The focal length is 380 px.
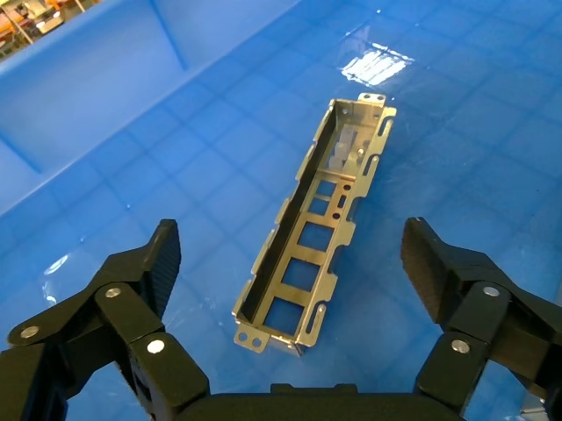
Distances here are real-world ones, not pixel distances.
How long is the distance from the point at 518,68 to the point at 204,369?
0.228 meters

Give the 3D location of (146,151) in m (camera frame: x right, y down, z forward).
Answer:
(-0.086, -0.038, 0.242)

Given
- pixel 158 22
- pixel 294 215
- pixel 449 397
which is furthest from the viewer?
pixel 158 22

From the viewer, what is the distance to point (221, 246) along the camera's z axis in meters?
0.194

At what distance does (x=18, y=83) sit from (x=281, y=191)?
0.156 m

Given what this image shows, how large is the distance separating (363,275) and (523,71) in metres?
0.150

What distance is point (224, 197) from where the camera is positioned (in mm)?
209

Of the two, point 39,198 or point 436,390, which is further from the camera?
point 39,198

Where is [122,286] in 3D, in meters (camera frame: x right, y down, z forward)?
(-0.046, 0.022, 0.109)

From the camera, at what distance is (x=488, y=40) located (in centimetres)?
23.3

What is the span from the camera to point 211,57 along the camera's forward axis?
0.273m

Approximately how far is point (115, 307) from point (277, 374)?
8.2 cm

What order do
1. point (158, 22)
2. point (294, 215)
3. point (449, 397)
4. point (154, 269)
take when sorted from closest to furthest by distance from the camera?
point (449, 397) < point (154, 269) < point (294, 215) < point (158, 22)

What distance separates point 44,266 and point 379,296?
0.597 ft

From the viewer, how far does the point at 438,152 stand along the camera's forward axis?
19.7 centimetres

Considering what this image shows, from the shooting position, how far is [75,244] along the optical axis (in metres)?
0.214

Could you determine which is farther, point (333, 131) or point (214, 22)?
point (214, 22)

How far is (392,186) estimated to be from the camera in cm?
19.2

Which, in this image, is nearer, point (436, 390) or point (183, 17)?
point (436, 390)

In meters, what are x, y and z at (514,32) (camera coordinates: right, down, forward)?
(0.139, -0.106, 0.233)

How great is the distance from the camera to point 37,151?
0.755 feet

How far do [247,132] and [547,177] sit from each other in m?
0.156

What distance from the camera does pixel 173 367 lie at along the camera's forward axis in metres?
0.080
